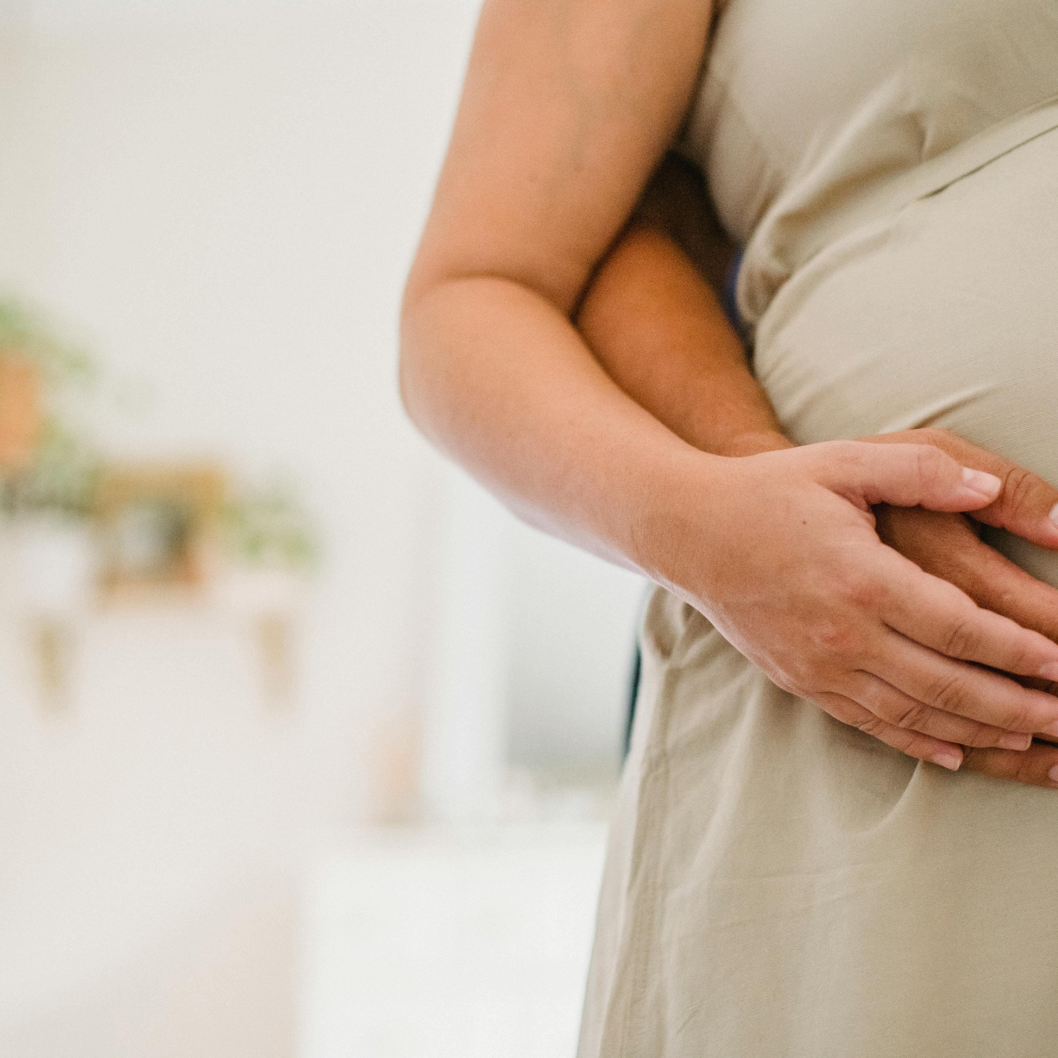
<question>Distance of the white vase at (53, 565) from the lens?
Options: 0.37 m | 1.78 m | 0.17 m | 0.82 m</question>
<answer>1.78 m</answer>
<question>Distance of the point at (500, 607) from the lens?
Options: 3.49 m | 1.04 m | 1.91 m</question>
<answer>1.91 m</answer>
<question>Distance of the point at (121, 732) from the lens?
Options: 4.05 m | 1.88 m | 8.72 m | 0.87 m</question>
<answer>1.88 m</answer>
<question>Distance of the point at (988, 847) from the lens?
Options: 0.75 m | 0.37 m | 1.52 m</question>
<answer>0.37 m</answer>
<question>Distance of the point at (538, 94) from the lens?
Options: 0.44 m | 0.74 m</question>
<answer>0.44 m</answer>
